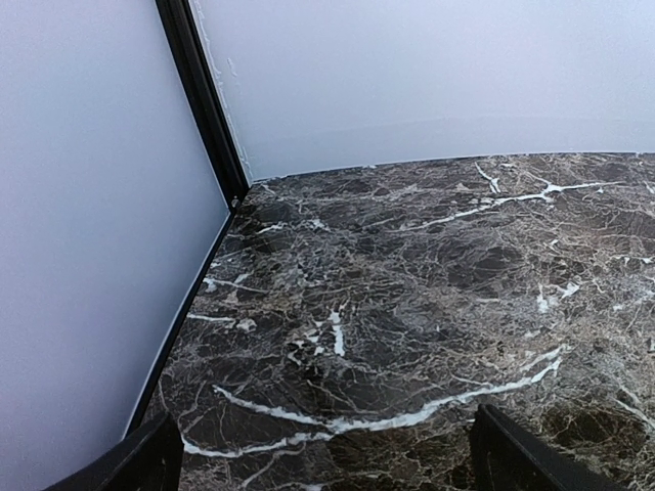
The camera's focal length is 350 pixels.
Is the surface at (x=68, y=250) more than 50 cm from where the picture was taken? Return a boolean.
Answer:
False
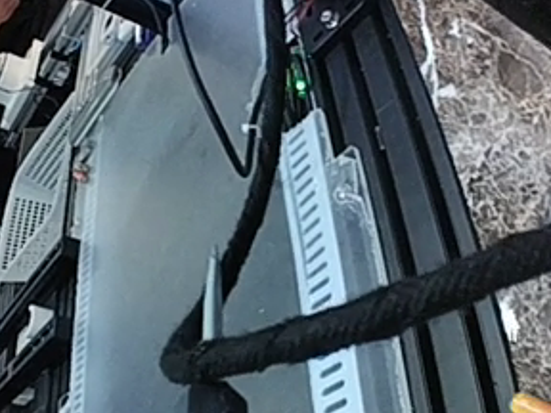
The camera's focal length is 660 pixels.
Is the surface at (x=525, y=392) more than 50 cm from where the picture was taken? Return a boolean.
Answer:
False
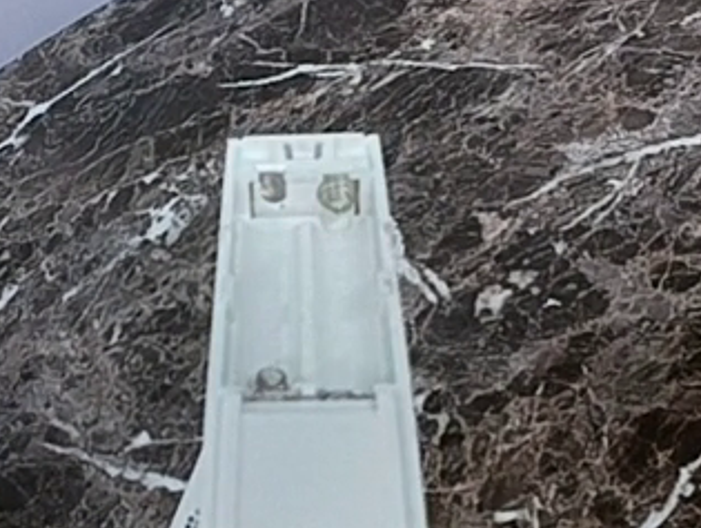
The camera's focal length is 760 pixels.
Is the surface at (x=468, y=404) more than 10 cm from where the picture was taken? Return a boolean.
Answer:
True
